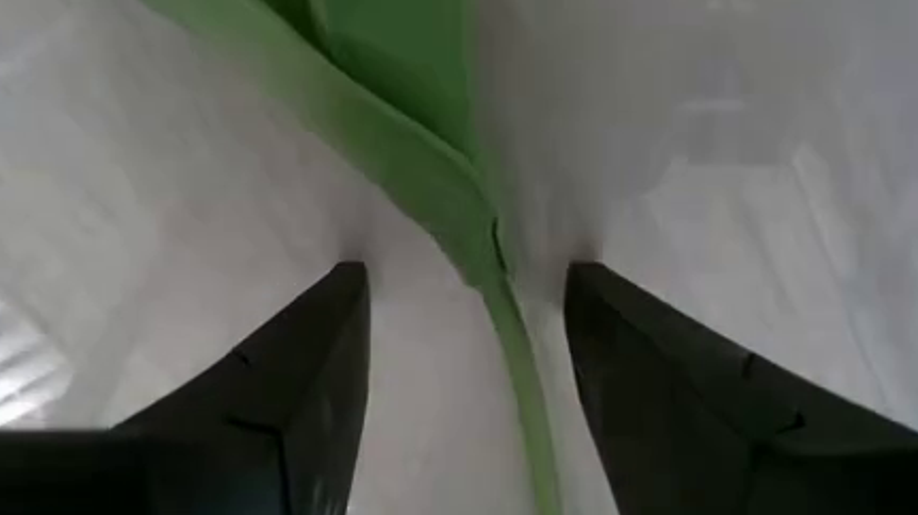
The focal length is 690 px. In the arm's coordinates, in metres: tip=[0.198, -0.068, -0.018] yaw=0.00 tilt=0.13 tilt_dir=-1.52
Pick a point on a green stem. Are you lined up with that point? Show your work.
Green stem: at (520, 371)
Spot straight below the gripper: (476, 297)
Error right in the image ≈ 0.007 m
Error up in the image ≈ -0.009 m
Image right, in the arm's axes = (cos(yaw), sin(yaw)) = (cos(0.00), sin(0.00)) = (1.000, 0.000)
Image up, in the arm's axes = (-sin(yaw), cos(yaw)) = (0.000, 1.000)
Move = error right · image right + error up · image up = 0.007 · (1.000, 0.000) + (-0.009) · (0.000, 1.000) = (0.007, -0.009) m
Goal = tip + move = (0.198, -0.068) + (0.007, -0.009) = (0.205, -0.077) m
Distance to move = √(0.007² + (-0.009)²) = 0.011 m
Lined up (within 0.02 m)? 0.011 < 0.02, so yes
